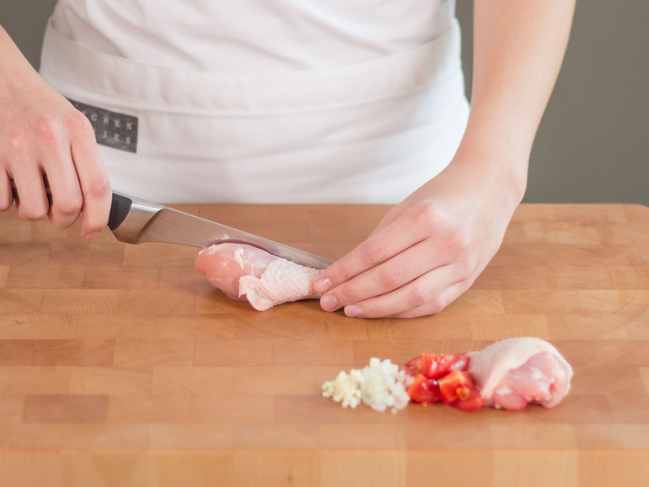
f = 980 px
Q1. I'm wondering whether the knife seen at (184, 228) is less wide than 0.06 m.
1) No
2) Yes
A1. 2) Yes

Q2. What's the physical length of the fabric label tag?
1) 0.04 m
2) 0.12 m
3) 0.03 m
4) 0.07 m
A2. 4) 0.07 m

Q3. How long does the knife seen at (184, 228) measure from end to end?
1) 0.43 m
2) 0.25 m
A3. 2) 0.25 m

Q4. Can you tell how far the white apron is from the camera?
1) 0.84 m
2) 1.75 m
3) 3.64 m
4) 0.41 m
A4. 1) 0.84 m

